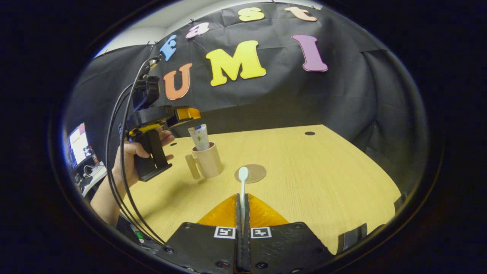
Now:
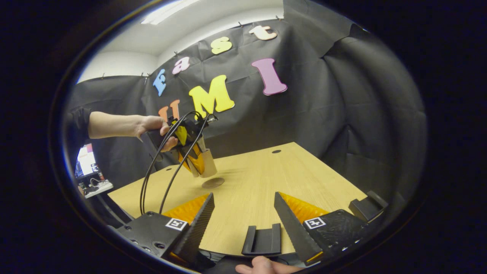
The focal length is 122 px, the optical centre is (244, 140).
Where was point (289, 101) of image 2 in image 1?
[326, 83]
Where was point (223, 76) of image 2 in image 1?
[254, 41]
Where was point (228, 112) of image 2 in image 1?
[257, 81]
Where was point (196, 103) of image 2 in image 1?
[214, 66]
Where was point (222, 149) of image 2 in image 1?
[243, 122]
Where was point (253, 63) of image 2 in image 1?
[293, 36]
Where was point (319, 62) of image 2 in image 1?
[358, 55]
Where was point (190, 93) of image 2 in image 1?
[207, 55]
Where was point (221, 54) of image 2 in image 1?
[251, 22]
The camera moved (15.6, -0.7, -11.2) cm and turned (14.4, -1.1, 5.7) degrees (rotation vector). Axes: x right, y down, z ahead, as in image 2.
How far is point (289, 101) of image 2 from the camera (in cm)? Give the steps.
Match in image 1: (326, 83)
Lens distortion: too large to triangulate
Estimated depth ~ 64.8 cm
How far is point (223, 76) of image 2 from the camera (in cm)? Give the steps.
Match in image 1: (254, 41)
Lens distortion: too large to triangulate
Estimated depth ~ 74.5 cm
